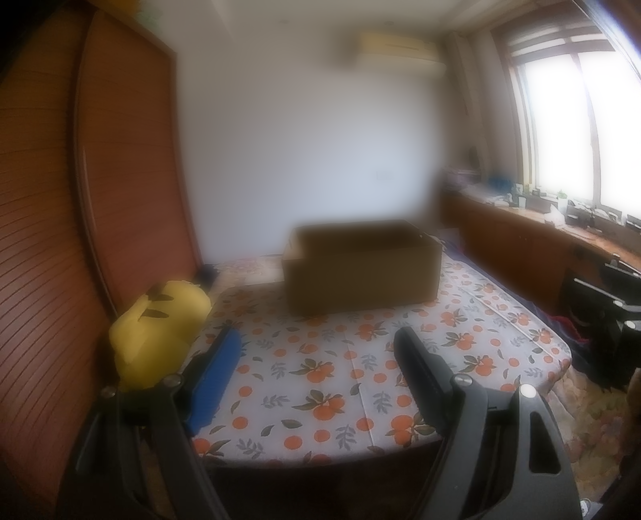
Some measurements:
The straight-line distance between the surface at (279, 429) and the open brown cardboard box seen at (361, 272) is 29.7 cm.
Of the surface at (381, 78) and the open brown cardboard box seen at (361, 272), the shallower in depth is the open brown cardboard box seen at (361, 272).
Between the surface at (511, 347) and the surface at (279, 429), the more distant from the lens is the surface at (511, 347).
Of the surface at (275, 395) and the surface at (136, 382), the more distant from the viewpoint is the surface at (136, 382).
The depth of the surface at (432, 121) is 194.6 cm.
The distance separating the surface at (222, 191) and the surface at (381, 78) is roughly 185.5 cm.
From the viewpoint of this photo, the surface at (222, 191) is 208.6 cm away.
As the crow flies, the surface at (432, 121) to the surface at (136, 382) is 278.4 cm.
